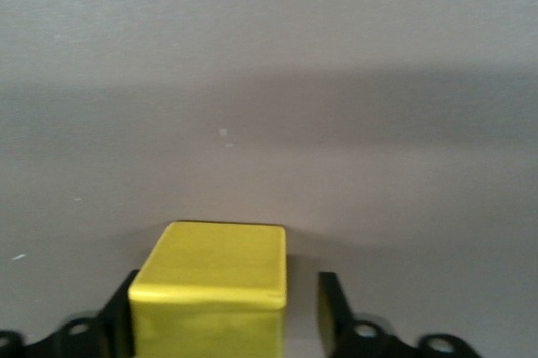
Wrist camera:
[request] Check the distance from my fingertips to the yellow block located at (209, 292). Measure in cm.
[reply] 4.4
